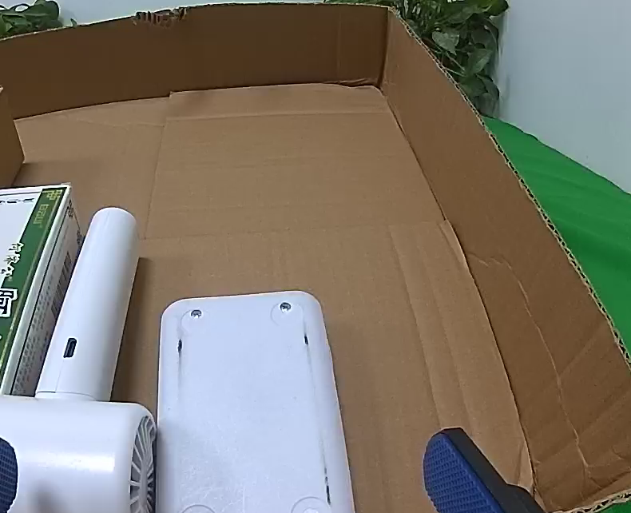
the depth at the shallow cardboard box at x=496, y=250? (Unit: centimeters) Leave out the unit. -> 22.8
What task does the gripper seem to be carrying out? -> It seems to be reaching in to pick up or place items in a cardboard box.
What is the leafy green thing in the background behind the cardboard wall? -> A plant
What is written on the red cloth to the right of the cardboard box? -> The cloth to the right of the box is green, not red, and no writing is visible on it.
